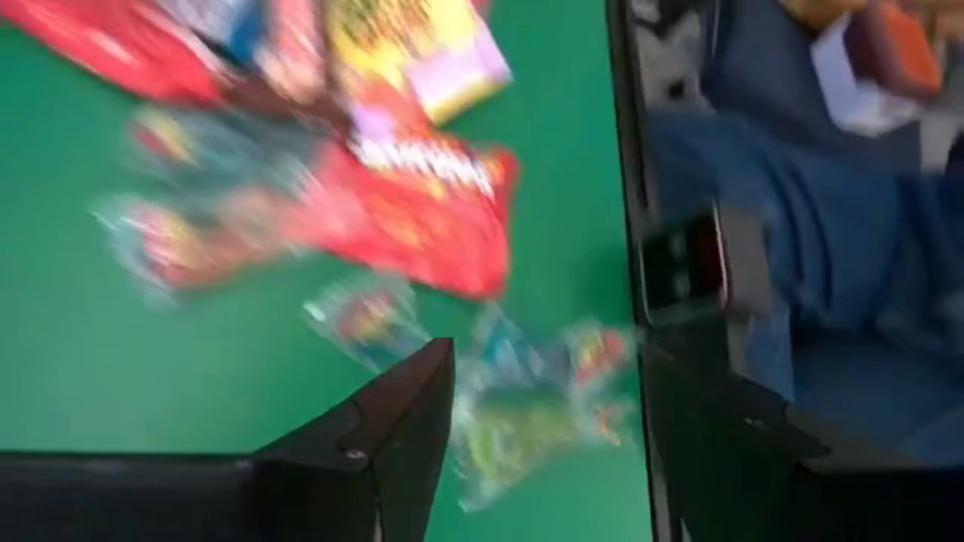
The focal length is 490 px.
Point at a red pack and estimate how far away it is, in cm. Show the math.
Location: (407, 197)
Endpoints: (309, 181), (507, 228)
Apparent size = √((507 - 309)² + (228 - 181)²) = 204 px
Physical size ≈ 8.0 cm
Depth = focal length × physical size / apparent size = 490 × 8.0 / 204 = 19.2 cm
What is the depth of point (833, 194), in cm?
46.2
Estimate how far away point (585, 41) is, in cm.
27.3
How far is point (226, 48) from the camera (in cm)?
18.1
